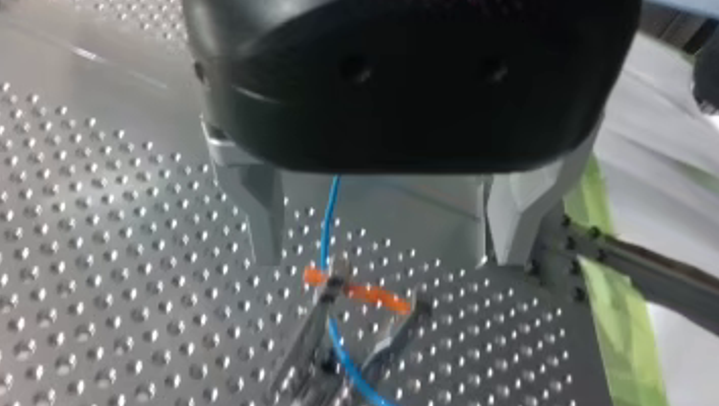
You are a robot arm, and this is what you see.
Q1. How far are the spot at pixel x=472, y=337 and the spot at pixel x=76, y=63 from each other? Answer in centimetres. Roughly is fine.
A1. Roughly 35cm

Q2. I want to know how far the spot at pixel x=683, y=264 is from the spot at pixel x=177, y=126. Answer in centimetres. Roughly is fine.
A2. Roughly 47cm

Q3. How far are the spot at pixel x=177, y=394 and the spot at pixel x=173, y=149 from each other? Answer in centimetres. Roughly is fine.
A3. Roughly 19cm

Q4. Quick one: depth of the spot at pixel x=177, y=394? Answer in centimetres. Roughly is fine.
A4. Roughly 30cm

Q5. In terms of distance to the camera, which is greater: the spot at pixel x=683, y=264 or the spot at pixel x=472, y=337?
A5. The spot at pixel x=683, y=264

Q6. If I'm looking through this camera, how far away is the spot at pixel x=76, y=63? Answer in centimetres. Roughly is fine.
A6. Roughly 45cm

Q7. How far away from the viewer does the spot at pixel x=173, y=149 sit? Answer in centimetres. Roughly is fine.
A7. Roughly 43cm

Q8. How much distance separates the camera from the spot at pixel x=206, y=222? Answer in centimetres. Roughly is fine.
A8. Roughly 39cm

